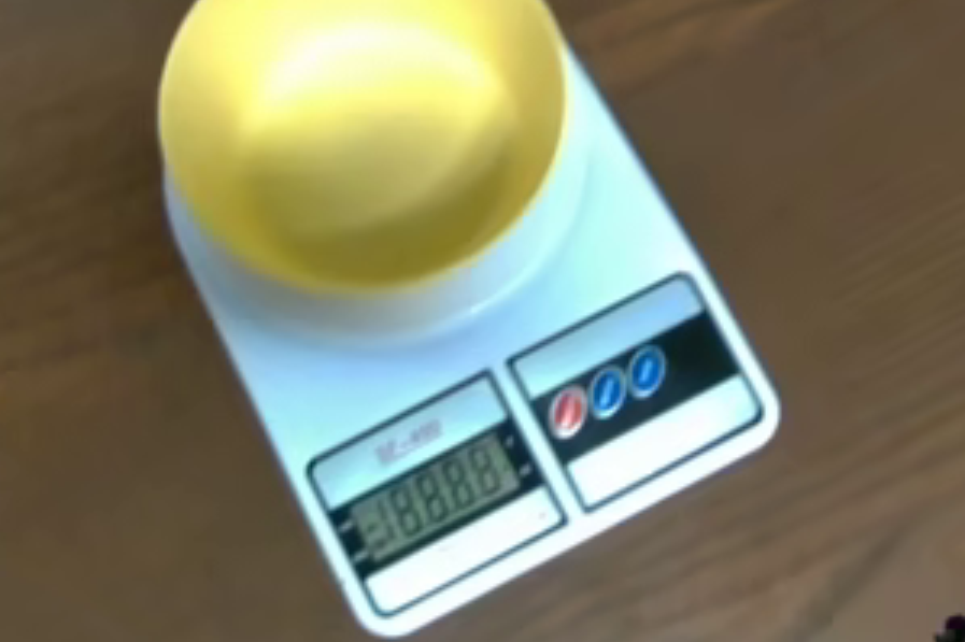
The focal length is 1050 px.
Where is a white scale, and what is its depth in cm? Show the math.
Location: (488, 430)
Opposite edges: (265, 421), (672, 218)
Size in pixels = √((672 - 265)² + (421 - 218)²) = 455 px
Actual size ≈ 15.0 cm
Distance = focal length · actual size / size in pixels = 1050 · 15.0 / 455 = 34.6 cm
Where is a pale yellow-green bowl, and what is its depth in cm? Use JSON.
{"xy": [366, 56], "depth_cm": 33.9}
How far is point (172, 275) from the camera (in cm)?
37.8
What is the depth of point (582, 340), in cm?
34.2
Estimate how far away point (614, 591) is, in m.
0.341
